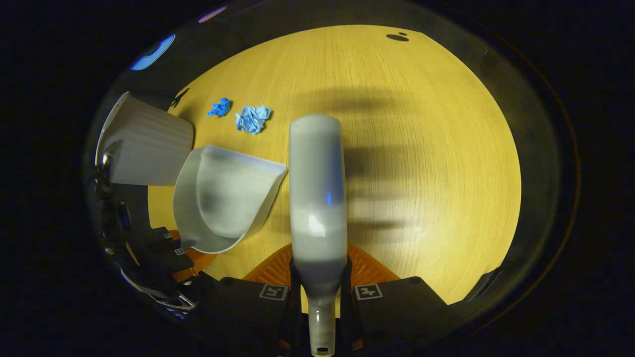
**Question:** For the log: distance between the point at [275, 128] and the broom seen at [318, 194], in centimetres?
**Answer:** About 17.5 cm.

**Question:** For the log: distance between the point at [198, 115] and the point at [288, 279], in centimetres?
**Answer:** About 47.2 cm.

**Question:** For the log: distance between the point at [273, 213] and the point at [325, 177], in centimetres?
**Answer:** About 14.1 cm.

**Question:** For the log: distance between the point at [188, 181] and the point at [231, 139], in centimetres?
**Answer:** About 12.4 cm.

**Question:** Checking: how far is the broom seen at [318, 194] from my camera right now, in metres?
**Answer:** About 0.090 m.

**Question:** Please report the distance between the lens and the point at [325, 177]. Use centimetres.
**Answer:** About 9.1 cm.

